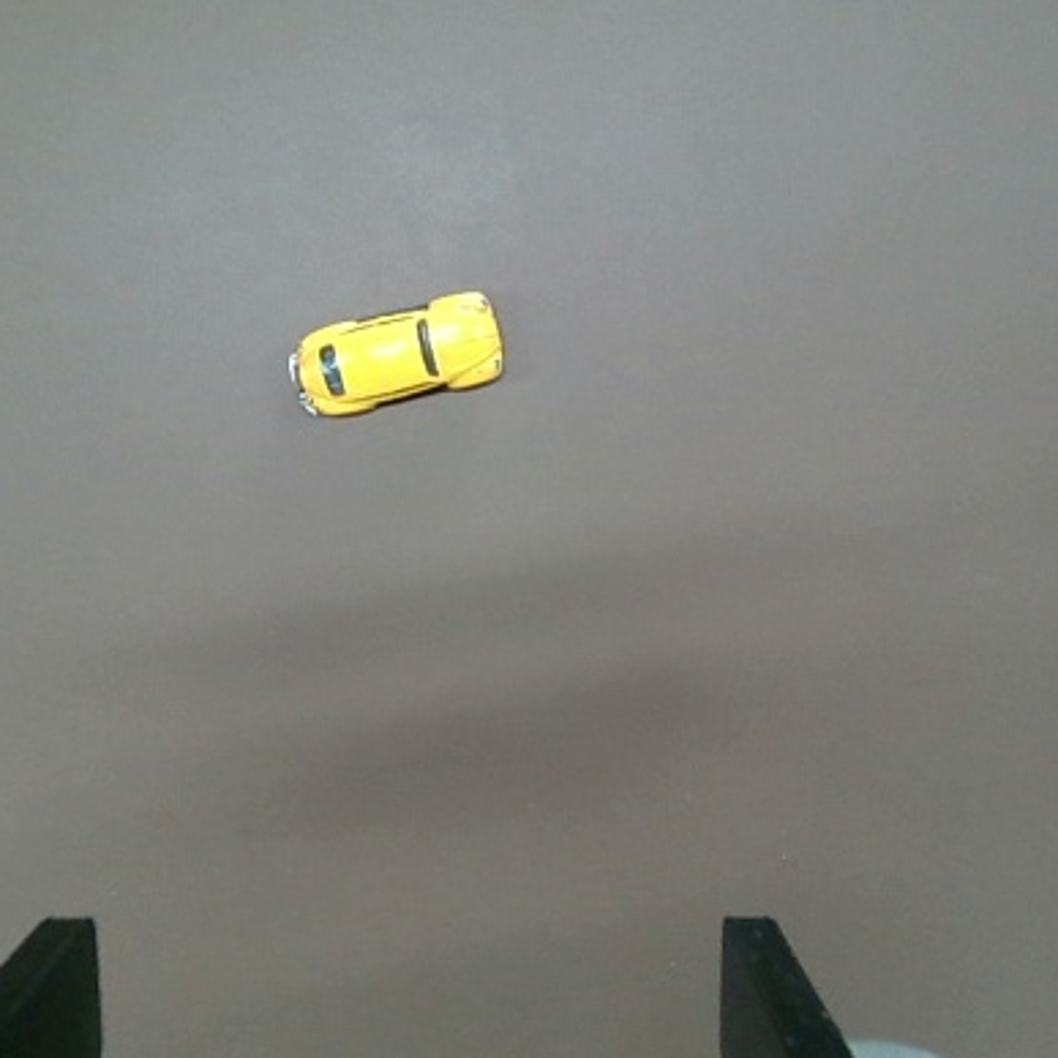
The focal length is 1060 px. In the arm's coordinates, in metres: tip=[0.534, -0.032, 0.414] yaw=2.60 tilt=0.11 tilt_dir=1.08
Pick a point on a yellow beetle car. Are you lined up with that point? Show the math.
Yellow beetle car: at (353, 366)
Spot straight below the gripper: (456, 494)
Gap right in the image ≈ -0.051 m
Gap up in the image ≈ 0.071 m
Image right, in the arm's axes = (cos(yaw), sin(yaw)) = (cos(2.60), sin(2.60)) = (-0.857, 0.516)
Image up, in the arm's axes = (-sin(yaw), cos(yaw)) = (-0.516, -0.857)
Move = gap right × image right + gap up × image up = -0.051 × (-0.857, 0.516) + 0.071 × (-0.516, -0.857) = (0.007, -0.087) m
Target = tip + move = (0.534, -0.032) + (0.007, -0.087) = (0.541, -0.119) m
Length of the move = √(0.007² + (-0.087)²) = 0.087 m
Lined up (within 0.02 m)? 0.087 ≥ 0.02, so no
